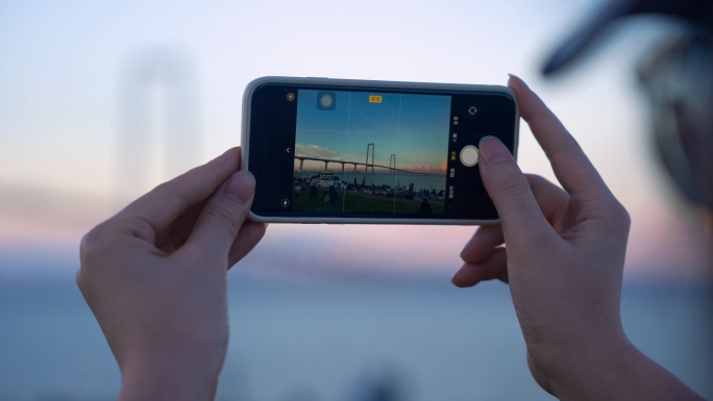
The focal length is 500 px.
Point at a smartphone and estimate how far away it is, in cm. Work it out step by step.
Pixel: (371, 150)
Endpoints: (242, 150), (515, 150)
Apparent size = 515 - 242 = 273 px
Physical size: about 14.2 cm
Depth = focal length * physical size / apparent size = 500 * 14.2 / 273 = 26.0 cm
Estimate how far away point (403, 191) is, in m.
0.262
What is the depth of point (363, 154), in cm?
25.8
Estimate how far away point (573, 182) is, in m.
0.254
